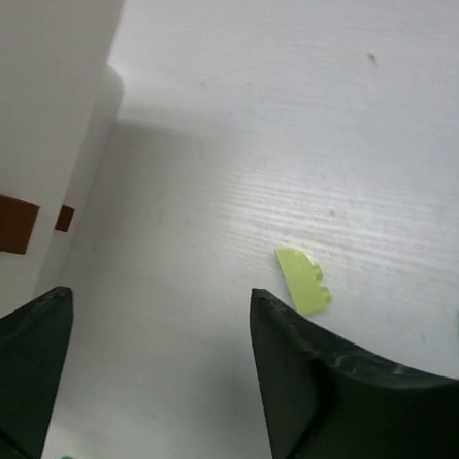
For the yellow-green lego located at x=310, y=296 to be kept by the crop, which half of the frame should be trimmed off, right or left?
left
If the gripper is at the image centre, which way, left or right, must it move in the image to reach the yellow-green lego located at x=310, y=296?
right
